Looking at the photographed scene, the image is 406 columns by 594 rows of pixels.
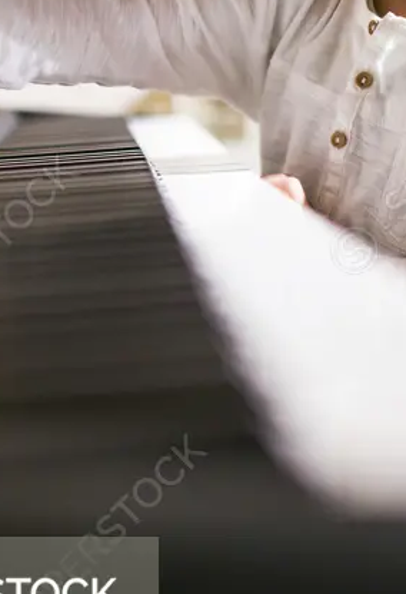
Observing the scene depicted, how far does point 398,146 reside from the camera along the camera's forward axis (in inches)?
24.3

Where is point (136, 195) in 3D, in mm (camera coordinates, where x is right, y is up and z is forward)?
(-23, 34, 407)

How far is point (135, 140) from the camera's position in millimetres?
596

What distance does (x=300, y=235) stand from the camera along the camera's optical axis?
13.4 inches

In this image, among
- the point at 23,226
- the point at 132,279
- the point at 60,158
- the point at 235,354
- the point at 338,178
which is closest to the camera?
the point at 235,354

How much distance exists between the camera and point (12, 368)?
209 mm

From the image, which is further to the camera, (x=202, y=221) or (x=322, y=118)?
(x=322, y=118)

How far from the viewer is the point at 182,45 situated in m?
0.67

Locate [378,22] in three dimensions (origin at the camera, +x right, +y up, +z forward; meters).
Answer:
(0.09, 0.15, 0.63)

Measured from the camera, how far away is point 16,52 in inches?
24.0

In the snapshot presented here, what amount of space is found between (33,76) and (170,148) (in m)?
0.11

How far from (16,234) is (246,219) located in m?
0.07

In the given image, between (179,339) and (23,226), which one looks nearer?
(179,339)

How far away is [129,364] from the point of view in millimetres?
208

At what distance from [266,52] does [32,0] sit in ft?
0.49

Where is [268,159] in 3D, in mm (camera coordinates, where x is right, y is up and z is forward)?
(38, 79, 688)

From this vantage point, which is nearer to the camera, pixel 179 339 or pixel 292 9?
pixel 179 339

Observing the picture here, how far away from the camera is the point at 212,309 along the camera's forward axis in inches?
9.5

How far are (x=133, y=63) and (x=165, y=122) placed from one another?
9 centimetres

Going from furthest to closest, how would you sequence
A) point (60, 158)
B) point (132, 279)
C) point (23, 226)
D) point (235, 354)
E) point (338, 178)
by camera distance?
point (338, 178) → point (60, 158) → point (23, 226) → point (132, 279) → point (235, 354)

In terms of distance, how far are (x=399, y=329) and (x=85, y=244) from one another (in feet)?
0.43

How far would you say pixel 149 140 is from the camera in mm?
597

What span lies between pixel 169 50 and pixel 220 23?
0.03 m
